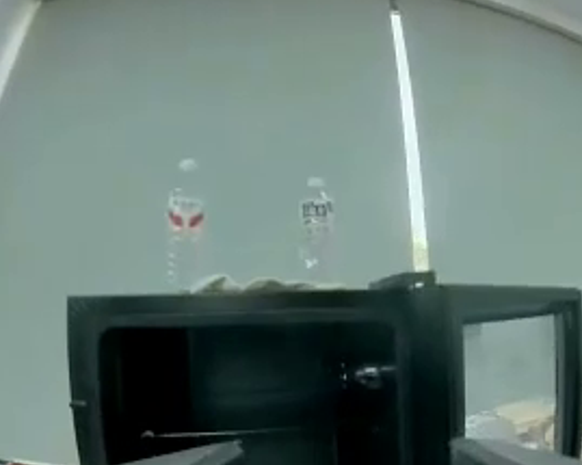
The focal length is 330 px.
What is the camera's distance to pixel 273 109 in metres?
1.27

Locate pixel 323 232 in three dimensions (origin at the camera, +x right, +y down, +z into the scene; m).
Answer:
(0.058, -0.001, 0.586)

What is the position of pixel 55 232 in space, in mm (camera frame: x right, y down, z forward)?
(-897, -23, 1146)

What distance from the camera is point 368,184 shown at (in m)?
1.20

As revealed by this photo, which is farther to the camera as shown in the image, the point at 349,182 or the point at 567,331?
the point at 349,182

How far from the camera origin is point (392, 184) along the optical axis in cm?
120.6

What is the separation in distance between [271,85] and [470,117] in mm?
867

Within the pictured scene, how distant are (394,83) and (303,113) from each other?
43.0 centimetres

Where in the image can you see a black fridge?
(232, 435)

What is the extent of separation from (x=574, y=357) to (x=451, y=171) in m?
0.96

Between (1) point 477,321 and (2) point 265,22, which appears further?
(2) point 265,22

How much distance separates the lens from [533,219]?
1.19 m

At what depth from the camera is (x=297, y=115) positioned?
1268mm

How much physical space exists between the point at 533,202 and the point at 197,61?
1572mm

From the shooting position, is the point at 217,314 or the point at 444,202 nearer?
the point at 217,314

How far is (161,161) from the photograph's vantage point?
1216 millimetres

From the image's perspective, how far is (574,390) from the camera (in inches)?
15.41

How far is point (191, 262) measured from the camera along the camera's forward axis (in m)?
0.51
